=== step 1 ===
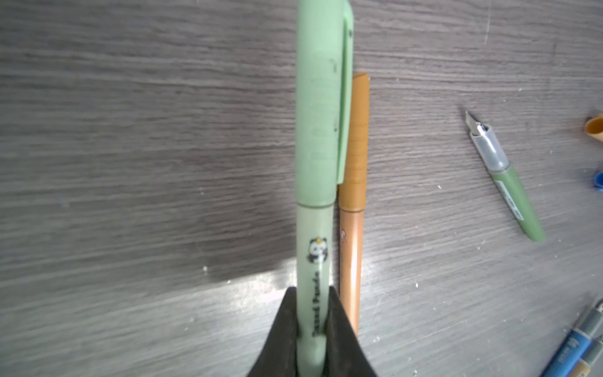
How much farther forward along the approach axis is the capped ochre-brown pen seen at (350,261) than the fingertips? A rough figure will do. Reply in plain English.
For the fingertips to be even with the capped ochre-brown pen seen at (350,261), the arm must advance 2 centimetres.
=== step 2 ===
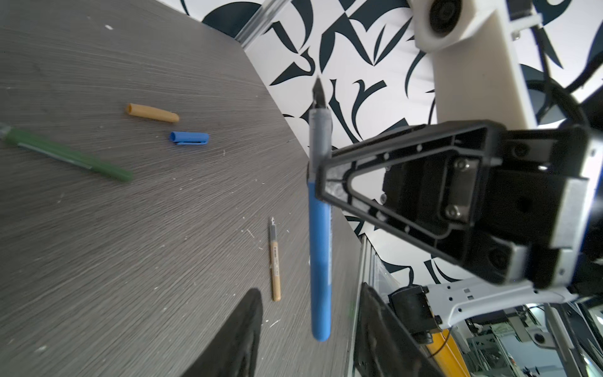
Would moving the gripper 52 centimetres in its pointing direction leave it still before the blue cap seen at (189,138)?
nope
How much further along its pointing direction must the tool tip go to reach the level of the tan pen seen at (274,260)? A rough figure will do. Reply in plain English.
In the gripper's forward direction, the gap from the tips to the tan pen seen at (274,260) measures 18 centimetres.
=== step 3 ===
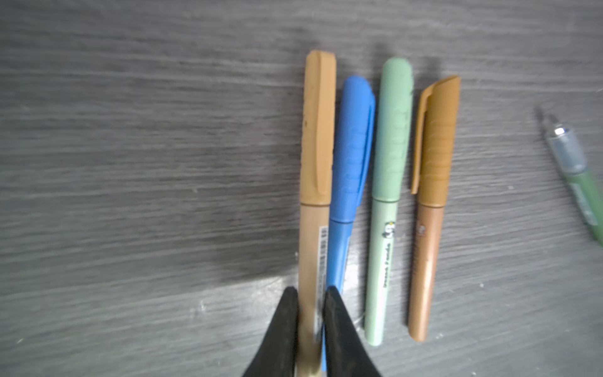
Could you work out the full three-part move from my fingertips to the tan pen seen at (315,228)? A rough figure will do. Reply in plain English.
Reaching the tan pen seen at (315,228) means the fingers travel 0 centimetres to the right, 4 centimetres up and 0 centimetres forward.
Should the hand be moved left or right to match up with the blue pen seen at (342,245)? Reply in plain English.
With the gripper as reference, the blue pen seen at (342,245) sits to the right.
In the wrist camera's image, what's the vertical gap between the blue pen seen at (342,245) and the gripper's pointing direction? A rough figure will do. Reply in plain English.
The vertical component of the blue pen seen at (342,245)'s offset from the gripper axis, in the wrist image, is 2 centimetres up.
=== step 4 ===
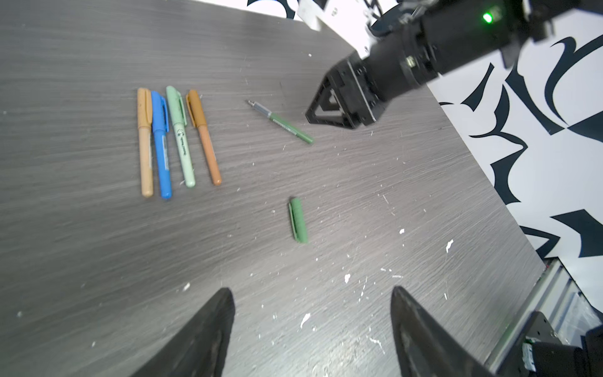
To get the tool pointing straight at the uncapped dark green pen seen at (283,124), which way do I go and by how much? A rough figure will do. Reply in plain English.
In the plane perpendicular to the gripper's axis, the tool must move to align with the uncapped dark green pen seen at (283,124) by 4 centimetres to the left and 1 centimetre up.
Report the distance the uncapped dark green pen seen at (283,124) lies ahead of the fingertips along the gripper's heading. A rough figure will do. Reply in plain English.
Measured along the approach axis, the fingertips are short of the uncapped dark green pen seen at (283,124) by 29 centimetres.
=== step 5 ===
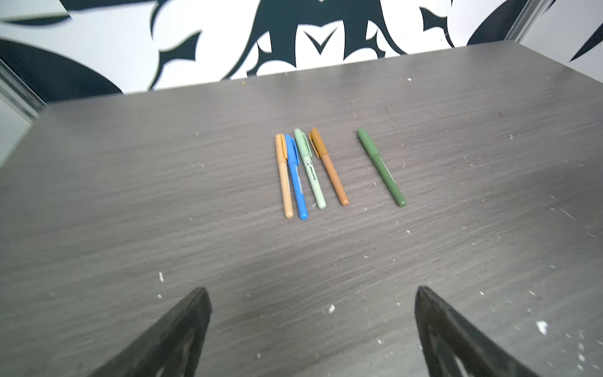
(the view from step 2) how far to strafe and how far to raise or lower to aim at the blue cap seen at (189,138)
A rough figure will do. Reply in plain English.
The lateral and vertical move bringing the gripper in line with the blue cap seen at (189,138) is 17 centimetres to the left and 0 centimetres up.
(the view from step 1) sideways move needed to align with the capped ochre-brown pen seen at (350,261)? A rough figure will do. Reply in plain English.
Measured sideways from the fingers, the position of the capped ochre-brown pen seen at (350,261) is 2 centimetres to the right.
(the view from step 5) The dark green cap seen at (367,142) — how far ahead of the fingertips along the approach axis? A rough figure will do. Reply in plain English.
The forward offset of the dark green cap seen at (367,142) from the gripper's fingertips along the tool axis is 26 centimetres.
